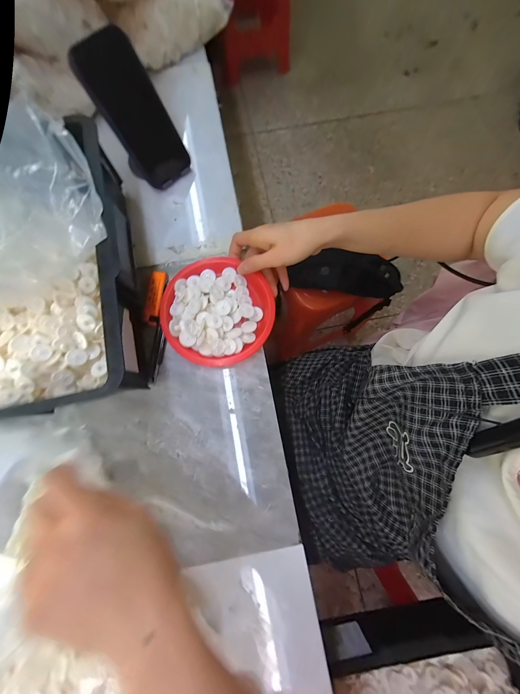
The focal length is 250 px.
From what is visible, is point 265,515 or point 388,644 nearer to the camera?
point 265,515

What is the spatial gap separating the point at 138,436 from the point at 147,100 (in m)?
0.45

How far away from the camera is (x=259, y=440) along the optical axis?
12.81 inches

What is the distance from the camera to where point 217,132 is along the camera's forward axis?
0.42m

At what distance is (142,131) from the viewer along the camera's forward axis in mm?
350

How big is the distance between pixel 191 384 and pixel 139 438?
9.6 centimetres

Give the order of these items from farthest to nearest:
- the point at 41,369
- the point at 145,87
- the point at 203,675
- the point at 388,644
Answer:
the point at 388,644
the point at 145,87
the point at 41,369
the point at 203,675

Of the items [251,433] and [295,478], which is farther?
[295,478]

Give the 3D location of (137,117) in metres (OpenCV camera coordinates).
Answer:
(-0.166, -0.312, 0.339)

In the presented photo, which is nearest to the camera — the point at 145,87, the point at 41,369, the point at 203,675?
the point at 203,675

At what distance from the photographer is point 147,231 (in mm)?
384

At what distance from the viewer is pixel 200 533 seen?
303 mm

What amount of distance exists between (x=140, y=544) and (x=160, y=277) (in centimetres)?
30.6

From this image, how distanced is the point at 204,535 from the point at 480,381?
329 mm

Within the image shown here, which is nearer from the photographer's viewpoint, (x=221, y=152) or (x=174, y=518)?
(x=174, y=518)

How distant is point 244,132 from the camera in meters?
1.37

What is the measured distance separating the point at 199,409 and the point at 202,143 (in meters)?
0.43

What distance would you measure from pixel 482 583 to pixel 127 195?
0.59 metres

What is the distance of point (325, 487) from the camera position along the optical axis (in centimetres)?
38.7

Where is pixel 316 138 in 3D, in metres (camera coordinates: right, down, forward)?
(0.307, -1.134, 1.358)

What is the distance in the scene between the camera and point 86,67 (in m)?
0.29

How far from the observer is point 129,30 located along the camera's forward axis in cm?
40.7

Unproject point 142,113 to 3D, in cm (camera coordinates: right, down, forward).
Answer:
(-16.0, -31.7, 34.0)
